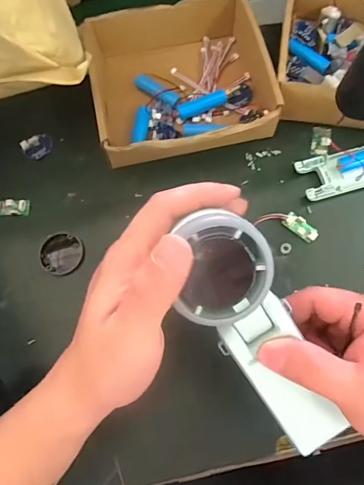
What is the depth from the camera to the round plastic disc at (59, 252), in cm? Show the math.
Opposite edges: (39, 254), (85, 254)
Real span across the view ~ 4.1 cm
Span in pixels = 85 - 39 = 46 px
Focal length ~ 390 px
Distance from the camera = focal length * real span / span in pixels = 390 * 4.1 / 46 = 34.8 cm
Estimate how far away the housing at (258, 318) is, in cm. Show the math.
Opposite edges: (193, 212), (302, 456)
Real span across the view ~ 15.2 cm
Span in pixels = sqrt((302 - 193)**2 + (456 - 212)**2) = 267 px
Distance from the camera = focal length * real span / span in pixels = 390 * 15.2 / 267 = 22.2 cm
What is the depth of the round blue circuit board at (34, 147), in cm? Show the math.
Opposite edges: (22, 153), (52, 140)
Real span across the view ~ 3.1 cm
Span in pixels = sqrt((52 - 22)**2 + (153 - 140)**2) = 33 px
Distance from the camera = focal length * real span / span in pixels = 390 * 3.1 / 33 = 36.6 cm
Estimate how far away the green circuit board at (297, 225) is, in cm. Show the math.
Opposite edges: (284, 215), (316, 238)
Real span across the view ~ 3.6 cm
Span in pixels = sqrt((316 - 284)**2 + (238 - 215)**2) = 39 px
Distance from the camera = focal length * real span / span in pixels = 390 * 3.6 / 39 = 36.0 cm
